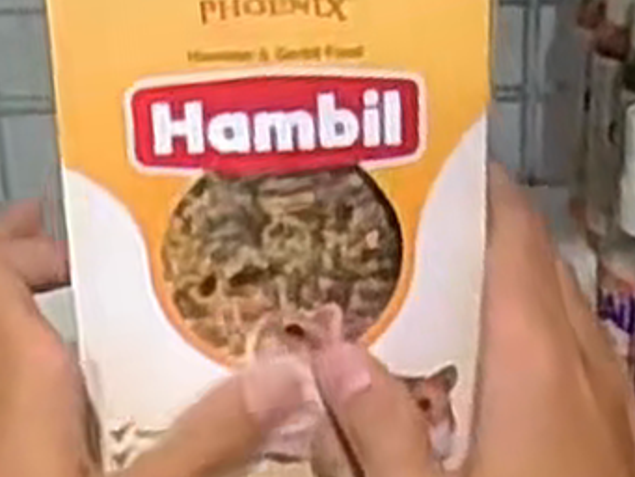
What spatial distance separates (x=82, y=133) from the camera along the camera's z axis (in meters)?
0.383

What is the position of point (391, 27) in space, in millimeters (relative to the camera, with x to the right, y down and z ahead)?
(19, -53, 378)

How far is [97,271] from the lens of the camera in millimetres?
396

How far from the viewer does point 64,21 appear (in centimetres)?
37.5

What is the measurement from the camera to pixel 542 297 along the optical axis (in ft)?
1.236

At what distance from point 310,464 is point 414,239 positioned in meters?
0.070

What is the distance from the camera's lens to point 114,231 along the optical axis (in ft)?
1.286

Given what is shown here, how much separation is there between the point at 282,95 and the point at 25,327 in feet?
0.278

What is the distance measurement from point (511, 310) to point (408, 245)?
0.124ft

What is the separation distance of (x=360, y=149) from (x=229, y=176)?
3.4 centimetres

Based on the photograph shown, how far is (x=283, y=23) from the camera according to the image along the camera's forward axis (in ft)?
1.231

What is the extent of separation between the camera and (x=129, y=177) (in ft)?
1.270

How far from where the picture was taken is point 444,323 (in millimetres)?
403

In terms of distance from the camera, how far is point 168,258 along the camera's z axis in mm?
396

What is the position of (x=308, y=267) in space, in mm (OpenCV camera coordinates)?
(-2, 8, 400)

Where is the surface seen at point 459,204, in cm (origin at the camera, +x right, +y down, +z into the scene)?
(3.7, -0.9, 39.4)
